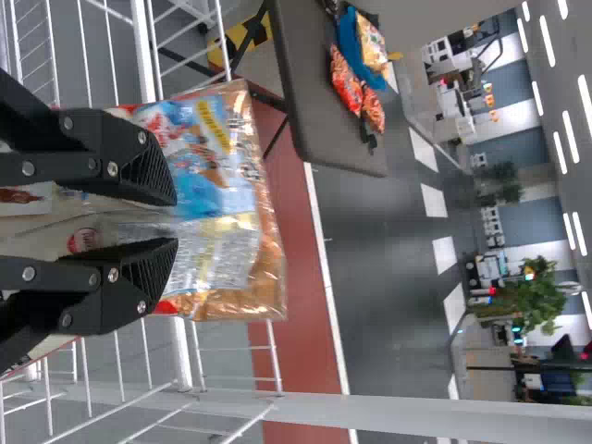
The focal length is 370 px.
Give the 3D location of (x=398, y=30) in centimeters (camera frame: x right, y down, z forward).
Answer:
(48.8, -94.7, 180.1)

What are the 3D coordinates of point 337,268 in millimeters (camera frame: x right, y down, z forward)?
(278, 369, 2749)

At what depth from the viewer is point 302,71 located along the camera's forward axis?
3.453 ft

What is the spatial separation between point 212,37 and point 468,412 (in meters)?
2.063

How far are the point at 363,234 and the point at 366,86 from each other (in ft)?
6.704

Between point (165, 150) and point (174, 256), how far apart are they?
69 millimetres

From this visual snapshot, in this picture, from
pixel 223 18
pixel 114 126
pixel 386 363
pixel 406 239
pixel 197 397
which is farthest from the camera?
pixel 406 239

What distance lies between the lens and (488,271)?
759.5cm

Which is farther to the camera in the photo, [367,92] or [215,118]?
[367,92]

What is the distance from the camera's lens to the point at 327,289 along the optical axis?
255.4 cm

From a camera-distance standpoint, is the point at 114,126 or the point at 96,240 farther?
the point at 96,240

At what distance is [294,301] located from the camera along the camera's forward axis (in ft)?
7.203

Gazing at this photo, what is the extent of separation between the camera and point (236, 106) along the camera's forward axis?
0.234m

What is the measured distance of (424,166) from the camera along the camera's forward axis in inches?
242.27

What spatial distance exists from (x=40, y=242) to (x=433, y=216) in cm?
622.4

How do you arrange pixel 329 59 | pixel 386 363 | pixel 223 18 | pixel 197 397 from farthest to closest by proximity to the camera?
pixel 386 363 > pixel 223 18 > pixel 329 59 > pixel 197 397

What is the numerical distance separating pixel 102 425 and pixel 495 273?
7.971m

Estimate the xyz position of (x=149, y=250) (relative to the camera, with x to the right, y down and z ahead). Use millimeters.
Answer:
(-65, 13, 157)

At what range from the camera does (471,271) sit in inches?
303.68

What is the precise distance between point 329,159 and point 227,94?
2.838 ft

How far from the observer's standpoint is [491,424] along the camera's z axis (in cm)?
18.9

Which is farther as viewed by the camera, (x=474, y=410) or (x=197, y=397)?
(x=197, y=397)

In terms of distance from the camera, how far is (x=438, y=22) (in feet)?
5.830
